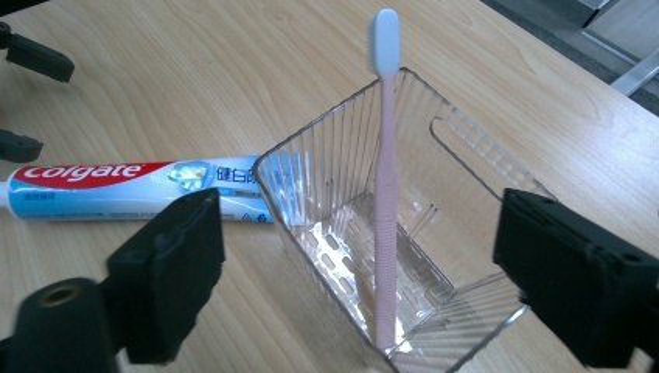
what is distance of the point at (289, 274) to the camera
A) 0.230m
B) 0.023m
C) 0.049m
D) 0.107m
A) 0.230m
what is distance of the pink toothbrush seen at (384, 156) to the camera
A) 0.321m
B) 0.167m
B) 0.167m
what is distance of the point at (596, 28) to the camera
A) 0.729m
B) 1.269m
B) 1.269m
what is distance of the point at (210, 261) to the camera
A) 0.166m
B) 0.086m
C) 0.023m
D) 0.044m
B) 0.086m
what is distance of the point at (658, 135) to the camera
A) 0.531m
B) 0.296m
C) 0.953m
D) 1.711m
B) 0.296m
